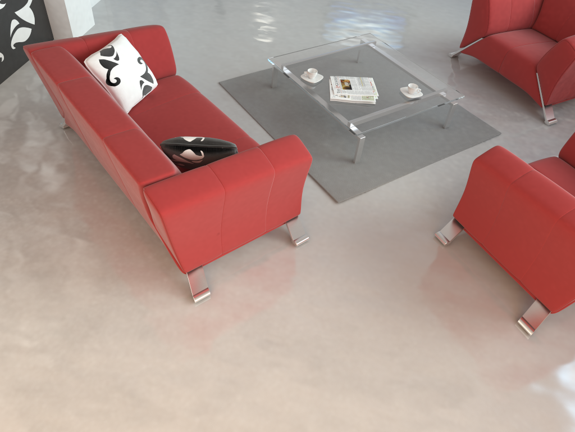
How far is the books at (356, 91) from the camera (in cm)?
380.6
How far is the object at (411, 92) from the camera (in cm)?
382.8
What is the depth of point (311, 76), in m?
3.84
